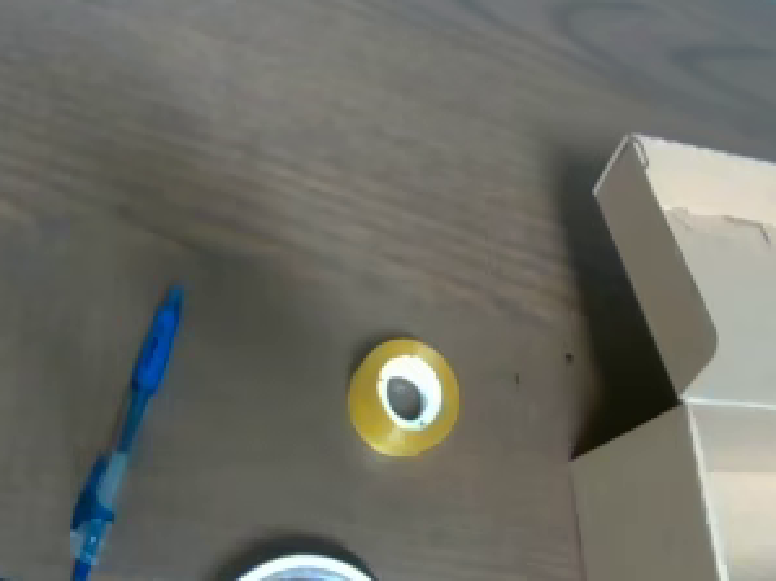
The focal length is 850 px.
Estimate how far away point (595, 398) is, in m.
0.479
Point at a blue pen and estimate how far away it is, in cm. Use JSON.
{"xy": [94, 509], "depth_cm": 35.3}
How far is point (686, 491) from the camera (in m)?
0.367
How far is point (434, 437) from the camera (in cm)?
41.7
